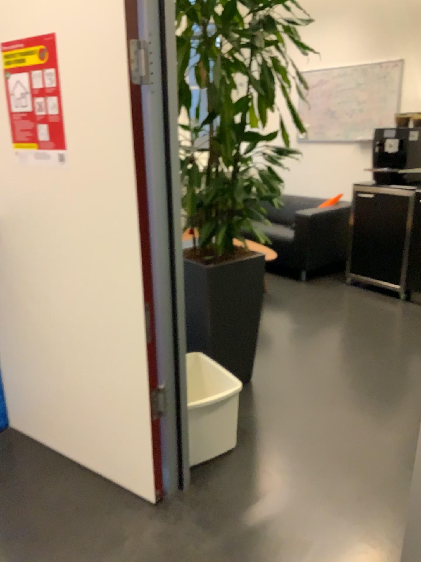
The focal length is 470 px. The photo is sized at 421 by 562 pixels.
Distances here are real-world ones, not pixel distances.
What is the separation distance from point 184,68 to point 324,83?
2.89 metres

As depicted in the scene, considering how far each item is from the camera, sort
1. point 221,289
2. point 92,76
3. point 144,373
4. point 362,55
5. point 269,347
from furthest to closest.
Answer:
point 362,55
point 269,347
point 221,289
point 144,373
point 92,76

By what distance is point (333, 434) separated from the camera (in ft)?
7.23

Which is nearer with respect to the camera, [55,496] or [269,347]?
[55,496]

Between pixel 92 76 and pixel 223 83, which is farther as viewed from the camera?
pixel 223 83

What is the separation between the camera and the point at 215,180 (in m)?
2.28

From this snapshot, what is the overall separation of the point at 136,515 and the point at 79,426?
42 cm

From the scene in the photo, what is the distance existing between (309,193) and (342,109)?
87 centimetres

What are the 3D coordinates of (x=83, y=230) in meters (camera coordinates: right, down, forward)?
(-0.43, -0.15, 1.61)

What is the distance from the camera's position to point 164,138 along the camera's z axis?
1515 mm

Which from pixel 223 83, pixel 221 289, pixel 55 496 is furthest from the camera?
pixel 221 289

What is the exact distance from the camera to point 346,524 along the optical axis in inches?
66.9

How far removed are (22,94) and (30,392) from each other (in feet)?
4.05

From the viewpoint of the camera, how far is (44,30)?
1489 mm

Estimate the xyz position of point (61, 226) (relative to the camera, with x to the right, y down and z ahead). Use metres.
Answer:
(-0.52, -0.17, 1.67)

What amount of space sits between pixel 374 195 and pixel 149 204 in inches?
112

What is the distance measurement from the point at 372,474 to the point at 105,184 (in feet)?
5.11

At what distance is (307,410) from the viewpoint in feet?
7.87

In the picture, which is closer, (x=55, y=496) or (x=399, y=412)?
(x=55, y=496)

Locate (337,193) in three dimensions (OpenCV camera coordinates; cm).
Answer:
(130, -83, 479)

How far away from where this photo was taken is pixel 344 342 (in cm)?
316

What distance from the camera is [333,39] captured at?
4480 millimetres

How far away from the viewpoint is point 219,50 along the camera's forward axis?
2.14 m
